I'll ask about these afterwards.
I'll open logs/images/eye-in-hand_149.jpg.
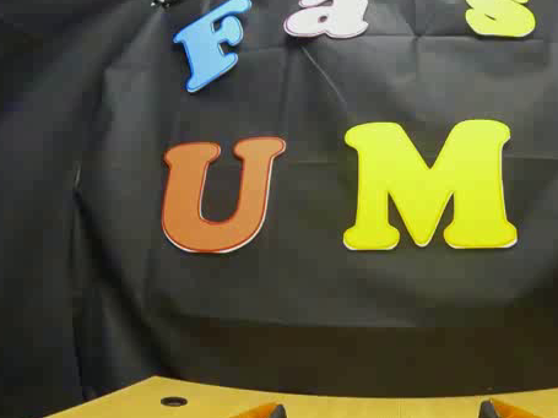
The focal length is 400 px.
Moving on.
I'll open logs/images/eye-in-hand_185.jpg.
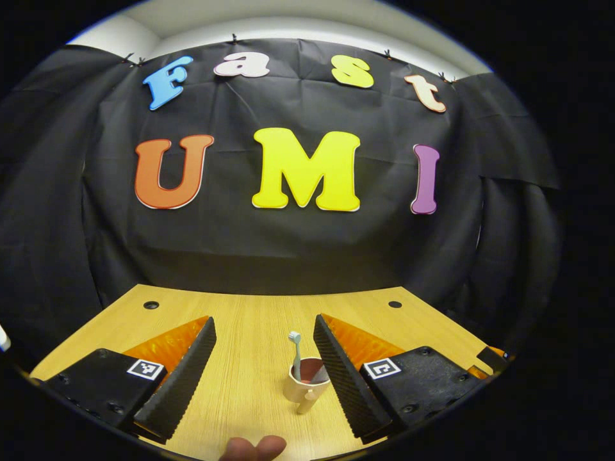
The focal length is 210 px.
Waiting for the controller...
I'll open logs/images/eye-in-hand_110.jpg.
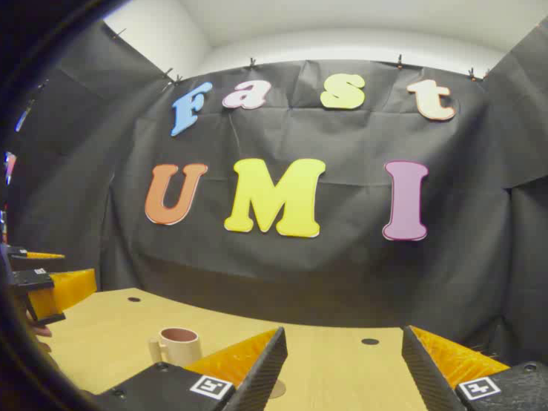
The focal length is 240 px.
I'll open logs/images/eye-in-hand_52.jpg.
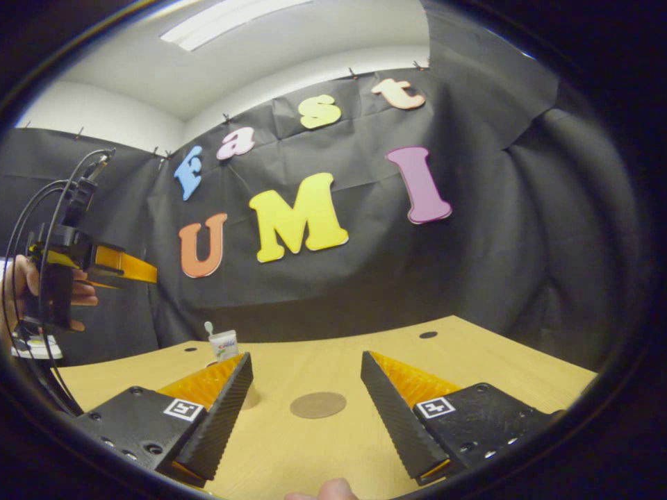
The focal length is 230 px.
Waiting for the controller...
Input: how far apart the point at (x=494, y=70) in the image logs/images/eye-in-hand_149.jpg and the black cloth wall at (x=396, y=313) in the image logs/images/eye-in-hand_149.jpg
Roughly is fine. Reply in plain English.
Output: roughly 64 centimetres
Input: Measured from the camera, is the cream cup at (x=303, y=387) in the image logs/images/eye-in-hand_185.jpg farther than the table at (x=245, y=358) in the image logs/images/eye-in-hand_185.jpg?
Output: nope
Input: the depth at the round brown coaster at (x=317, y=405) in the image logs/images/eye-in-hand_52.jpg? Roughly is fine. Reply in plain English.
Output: It's about 28 centimetres away.
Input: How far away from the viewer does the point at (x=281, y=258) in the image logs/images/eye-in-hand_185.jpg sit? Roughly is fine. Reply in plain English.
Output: Approximately 64 centimetres.
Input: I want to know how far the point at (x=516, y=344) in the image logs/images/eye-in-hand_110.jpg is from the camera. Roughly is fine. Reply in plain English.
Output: That's 29 centimetres.
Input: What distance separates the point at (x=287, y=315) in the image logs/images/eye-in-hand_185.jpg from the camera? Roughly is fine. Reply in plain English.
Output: Looks like 54 centimetres.
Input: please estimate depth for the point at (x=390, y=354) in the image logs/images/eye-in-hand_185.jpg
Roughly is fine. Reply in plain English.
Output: Maybe 9 centimetres.
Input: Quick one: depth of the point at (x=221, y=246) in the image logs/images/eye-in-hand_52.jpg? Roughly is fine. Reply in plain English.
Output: The point at (x=221, y=246) in the image logs/images/eye-in-hand_52.jpg sits about 89 centimetres away.
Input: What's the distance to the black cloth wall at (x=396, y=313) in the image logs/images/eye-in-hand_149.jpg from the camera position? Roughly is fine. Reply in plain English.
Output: About 69 centimetres from the camera.
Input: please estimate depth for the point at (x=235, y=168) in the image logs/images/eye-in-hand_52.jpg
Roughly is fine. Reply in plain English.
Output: Depth: 98 centimetres.
